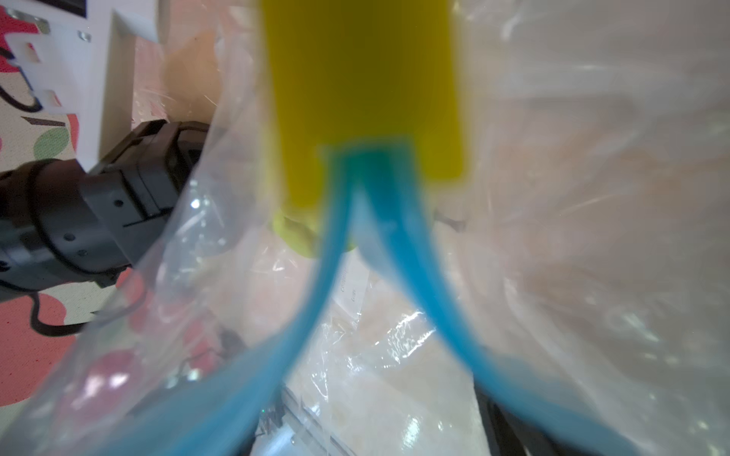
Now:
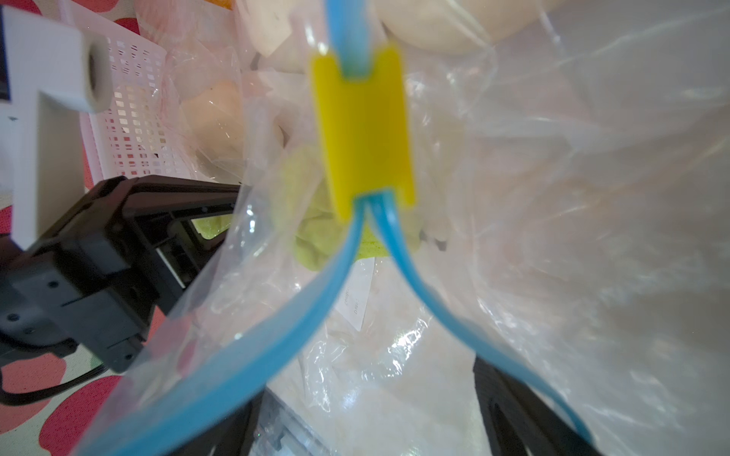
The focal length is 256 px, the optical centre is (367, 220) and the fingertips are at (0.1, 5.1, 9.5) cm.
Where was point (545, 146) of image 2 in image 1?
[596, 107]
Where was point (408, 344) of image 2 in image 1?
[408, 337]
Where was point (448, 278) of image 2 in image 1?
[464, 266]
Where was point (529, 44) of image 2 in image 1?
out of view
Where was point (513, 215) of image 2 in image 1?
[545, 197]
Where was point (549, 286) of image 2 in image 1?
[585, 287]
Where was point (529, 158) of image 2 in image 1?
[571, 123]
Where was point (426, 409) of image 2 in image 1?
[427, 405]
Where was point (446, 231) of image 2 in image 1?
[463, 211]
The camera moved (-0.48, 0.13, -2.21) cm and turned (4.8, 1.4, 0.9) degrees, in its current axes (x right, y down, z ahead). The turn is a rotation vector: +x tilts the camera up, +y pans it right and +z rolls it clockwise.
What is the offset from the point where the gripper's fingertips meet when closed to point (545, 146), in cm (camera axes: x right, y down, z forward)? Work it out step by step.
Match in image 1: (596, 107)
Lens distortion: small
Without the rotation = (596, 107) rotated by (-4.8, -1.4, -0.9) degrees = (576, 130)
Parallax in x = 576 - 545 = 31 px
Pixels from centre = 576 - 367 = 209 px
Depth = (focal length * move right - pixels from centre * move ahead) / parallax = (256 * (-0.48) - 209 * (-2.21)) / 31 = (-122.88 - (-461.89)) / 31 = 339.01 / 31 = 10.9 cm
Right of the camera: about 7.6 cm
Down from the camera: about -2.9 cm
From the fingertips = (right, down, depth) - fingertips = (7.6, -2.9, 10.9) - (0.1, 5.1, 9.5) = (7.5, -8.0, 1.4) cm
Would closing now pinch that exact spot? no
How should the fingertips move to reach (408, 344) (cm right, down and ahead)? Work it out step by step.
Match in image 1: (408, 337)
Lens distortion: small
Without the rotation = (408, 337) rotated by (-4.8, -1.4, -0.9) degrees = (405, 363)
Parallax in y = 363 - 344 = 19 px
Pixels from centre = 363 - 220 = 143 px
Depth = (focal length * move down - pixels from centre * move ahead) / parallax = (256 * 0.13 - 143 * (-2.21)) / 19 = (33.28 - (-316.03)) / 19 = 349.31 / 19 = 18.4 cm
Right of the camera: about 3.0 cm
Down from the camera: about 8.3 cm
From the fingertips = (right, down, depth) - fingertips = (3.0, 8.3, 18.4) - (0.1, 5.1, 9.5) = (2.9, 3.2, 8.9) cm
Would closing now pinch that exact spot? no
